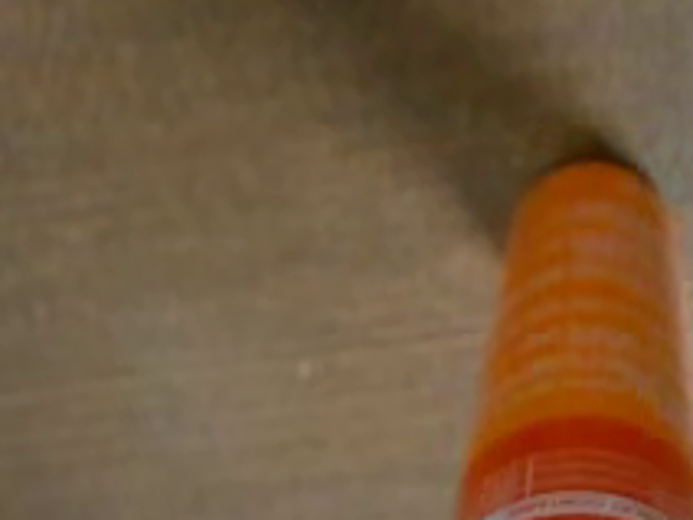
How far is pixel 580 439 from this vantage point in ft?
0.328

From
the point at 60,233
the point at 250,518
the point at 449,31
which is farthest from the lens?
the point at 250,518

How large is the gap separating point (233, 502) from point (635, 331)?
114 mm

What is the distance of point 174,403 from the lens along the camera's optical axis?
8.04 inches

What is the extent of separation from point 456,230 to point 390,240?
0.011 meters

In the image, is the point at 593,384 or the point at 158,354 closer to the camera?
the point at 593,384

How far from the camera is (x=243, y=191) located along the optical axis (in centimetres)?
18.2

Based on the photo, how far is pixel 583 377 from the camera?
110 millimetres

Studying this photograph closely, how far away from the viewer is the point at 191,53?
173mm

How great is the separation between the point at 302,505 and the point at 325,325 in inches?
1.62

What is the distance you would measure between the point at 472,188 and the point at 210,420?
0.069 metres

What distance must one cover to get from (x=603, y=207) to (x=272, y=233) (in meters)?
0.059

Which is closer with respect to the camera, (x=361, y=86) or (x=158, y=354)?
(x=361, y=86)

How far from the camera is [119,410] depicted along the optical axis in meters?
0.207

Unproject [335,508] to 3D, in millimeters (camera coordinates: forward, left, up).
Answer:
(209, 2, -48)

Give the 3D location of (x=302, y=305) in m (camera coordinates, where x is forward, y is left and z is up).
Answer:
(0.190, 0.007, -0.008)

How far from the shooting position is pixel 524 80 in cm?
16.4

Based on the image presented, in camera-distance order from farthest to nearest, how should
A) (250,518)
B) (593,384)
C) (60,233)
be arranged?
(250,518) → (60,233) → (593,384)

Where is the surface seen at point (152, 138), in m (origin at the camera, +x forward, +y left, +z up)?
(0.181, 0.031, 0.020)

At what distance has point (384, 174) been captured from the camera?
176mm

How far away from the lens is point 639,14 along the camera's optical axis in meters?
0.157

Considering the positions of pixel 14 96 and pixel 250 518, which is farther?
pixel 250 518

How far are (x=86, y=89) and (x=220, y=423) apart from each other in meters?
0.065
